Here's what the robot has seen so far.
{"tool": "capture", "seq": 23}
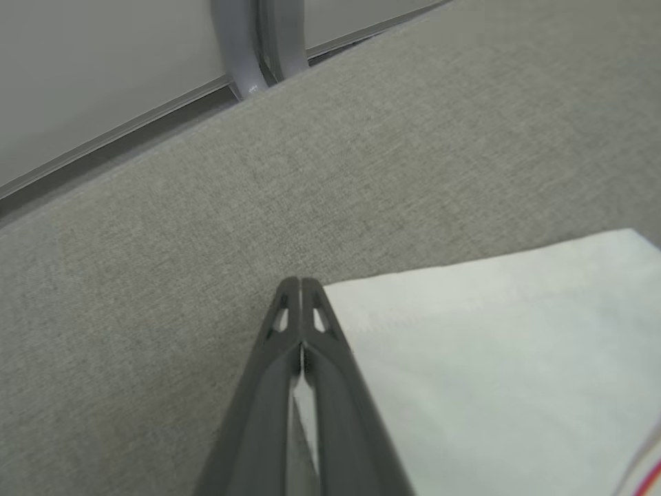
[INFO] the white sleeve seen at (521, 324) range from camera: 116 mm.
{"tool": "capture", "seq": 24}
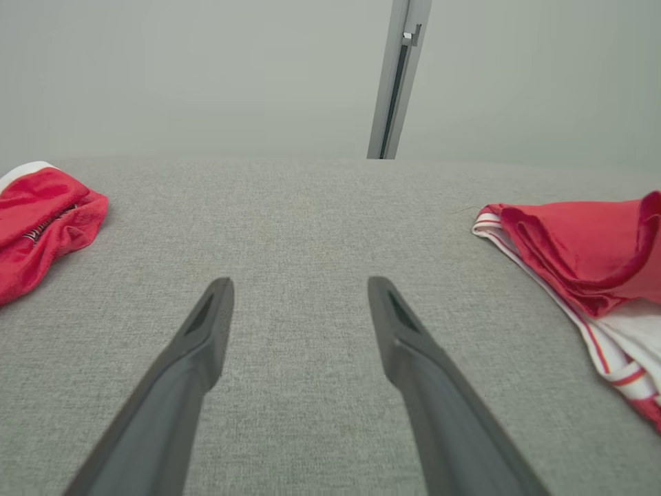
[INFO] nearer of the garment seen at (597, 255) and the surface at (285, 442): The surface at (285, 442).
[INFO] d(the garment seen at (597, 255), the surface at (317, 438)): 218 mm.
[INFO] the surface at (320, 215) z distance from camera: 294 mm.
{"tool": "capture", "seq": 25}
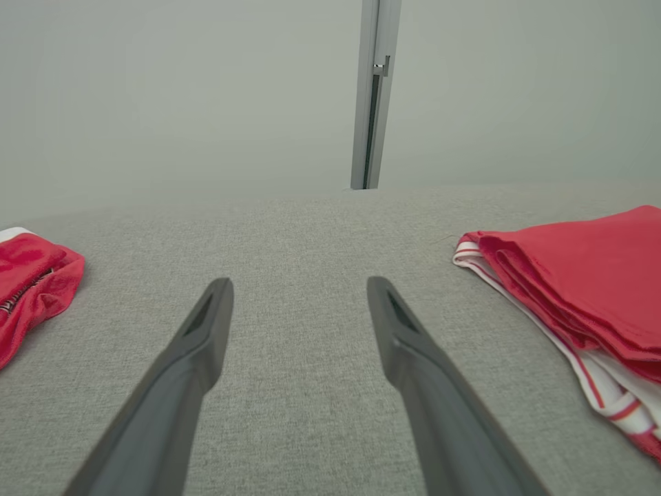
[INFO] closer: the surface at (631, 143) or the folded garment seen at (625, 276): The folded garment seen at (625, 276).
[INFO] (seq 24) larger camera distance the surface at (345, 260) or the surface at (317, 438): The surface at (345, 260).
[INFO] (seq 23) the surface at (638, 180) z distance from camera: 147 mm.
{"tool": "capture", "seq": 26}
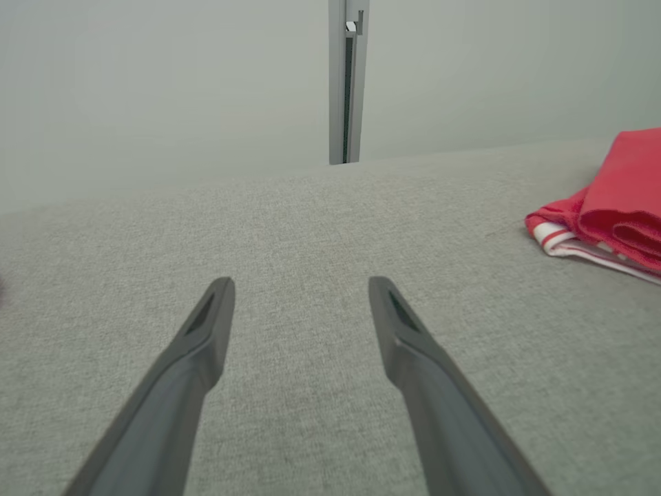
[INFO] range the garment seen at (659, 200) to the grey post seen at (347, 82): 544 mm.
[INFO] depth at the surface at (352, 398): 141 mm.
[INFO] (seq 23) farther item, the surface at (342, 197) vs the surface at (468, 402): The surface at (342, 197).
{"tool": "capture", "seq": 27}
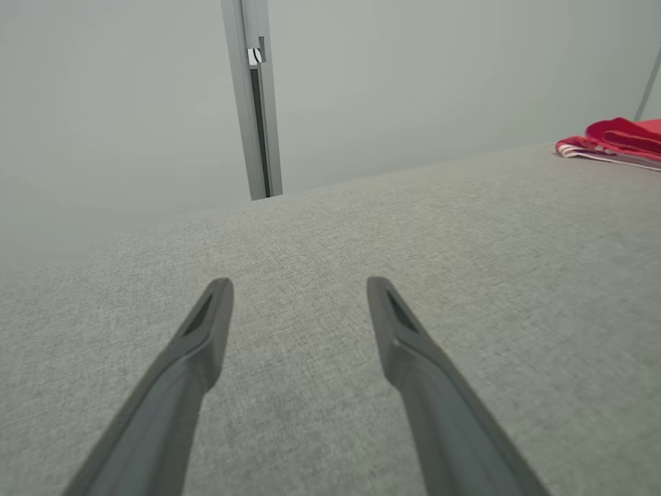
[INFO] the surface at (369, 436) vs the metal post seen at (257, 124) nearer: The surface at (369, 436).
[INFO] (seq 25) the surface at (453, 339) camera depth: 216 mm.
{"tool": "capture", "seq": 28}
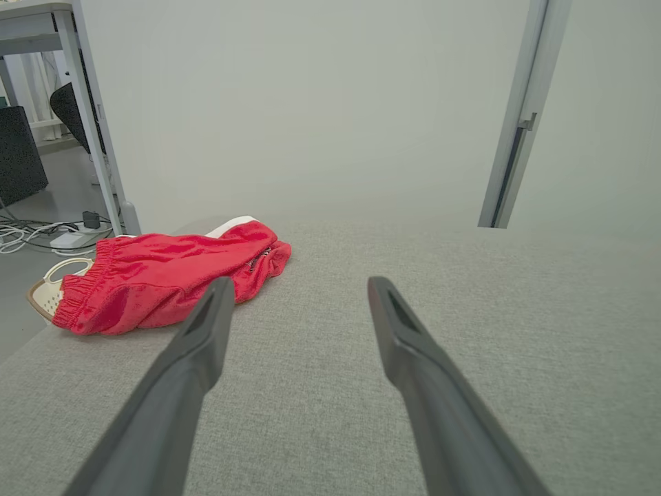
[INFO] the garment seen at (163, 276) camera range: 267 mm.
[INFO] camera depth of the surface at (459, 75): 708 mm.
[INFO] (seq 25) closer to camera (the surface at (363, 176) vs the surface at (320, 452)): The surface at (320, 452).
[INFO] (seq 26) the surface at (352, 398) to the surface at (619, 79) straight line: 951 mm.
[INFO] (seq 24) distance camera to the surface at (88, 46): 582 mm.
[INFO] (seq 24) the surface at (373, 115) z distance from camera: 721 mm.
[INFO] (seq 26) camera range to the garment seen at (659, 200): 207 mm.
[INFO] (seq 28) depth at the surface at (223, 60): 753 mm.
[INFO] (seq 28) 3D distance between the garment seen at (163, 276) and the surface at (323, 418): 168 mm.
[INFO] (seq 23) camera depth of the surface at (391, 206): 130 mm.
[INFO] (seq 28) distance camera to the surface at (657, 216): 750 mm.
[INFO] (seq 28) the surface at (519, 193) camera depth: 781 mm.
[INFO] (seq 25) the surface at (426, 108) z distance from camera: 705 mm.
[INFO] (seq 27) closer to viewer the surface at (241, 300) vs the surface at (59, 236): The surface at (241, 300).
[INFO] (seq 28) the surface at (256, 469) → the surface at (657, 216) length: 965 mm.
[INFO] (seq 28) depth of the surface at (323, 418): 211 mm.
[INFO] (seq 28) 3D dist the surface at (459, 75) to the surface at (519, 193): 292 mm.
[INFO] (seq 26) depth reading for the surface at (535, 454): 125 mm.
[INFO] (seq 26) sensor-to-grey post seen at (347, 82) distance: 643 mm.
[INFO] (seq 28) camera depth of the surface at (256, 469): 185 mm.
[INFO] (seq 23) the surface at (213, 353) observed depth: 108 mm.
